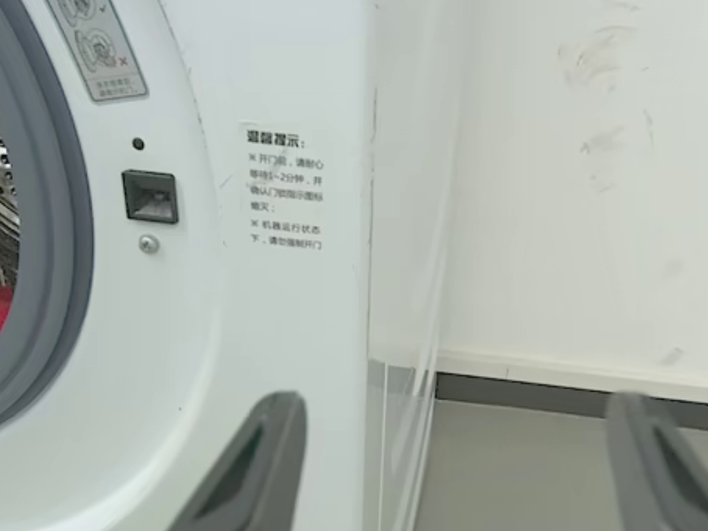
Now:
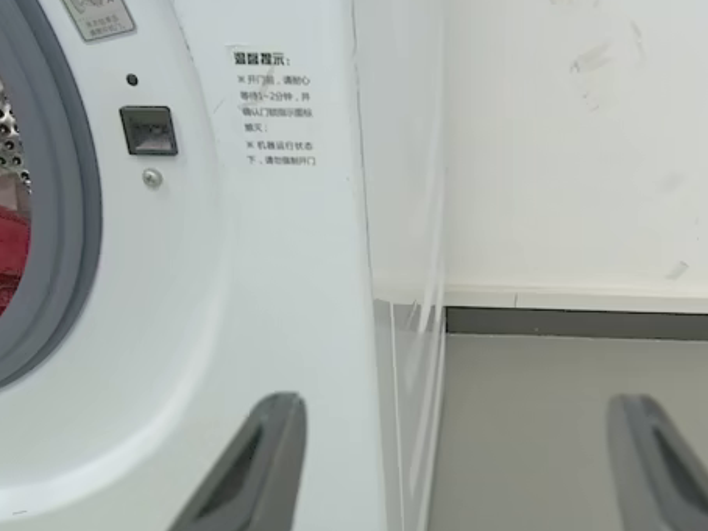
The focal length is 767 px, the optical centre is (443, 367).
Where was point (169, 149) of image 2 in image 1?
[169, 216]
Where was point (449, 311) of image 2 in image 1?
[441, 378]
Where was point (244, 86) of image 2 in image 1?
[254, 164]
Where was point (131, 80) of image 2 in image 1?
[137, 144]
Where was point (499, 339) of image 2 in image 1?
[489, 411]
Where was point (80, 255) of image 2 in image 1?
[66, 309]
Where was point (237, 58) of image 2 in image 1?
[250, 136]
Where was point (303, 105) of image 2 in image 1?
[314, 189]
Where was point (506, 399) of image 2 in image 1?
[490, 472]
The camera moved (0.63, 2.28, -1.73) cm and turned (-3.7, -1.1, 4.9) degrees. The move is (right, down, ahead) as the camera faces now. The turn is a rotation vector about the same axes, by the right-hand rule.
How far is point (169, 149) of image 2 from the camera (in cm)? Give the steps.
Match in image 1: (169, 216)
Lens distortion: small
With the camera's turn undone = (169, 216) rotated by (3.7, 1.1, -4.9) degrees = (168, 189)
Shift in y = 189 - 149 = 40 px
Pixels from centre = 189 - 367 = -178 px
Depth = (focal length × move down - pixels from centre × move ahead) / shift = (767 × 2.28 - (-178) × (-1.73)) / 40 = (1748.76 - 307.94) / 40 = 1440.82 / 40 = 36.0 cm
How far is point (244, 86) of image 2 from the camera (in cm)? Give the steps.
Match in image 1: (254, 164)
Lens distortion: small
With the camera's turn undone = (254, 164) rotated by (3.7, 1.1, -4.9) degrees = (247, 128)
Shift in y = 128 - 86 = 42 px
Pixels from centre = 128 - 367 = -239 px
Depth = (focal length × move down - pixels from centre × move ahead) / shift = (767 × 2.28 - (-239) × (-1.73)) / 42 = (1748.76 - 413.47) / 42 = 1335.29 / 42 = 31.8 cm
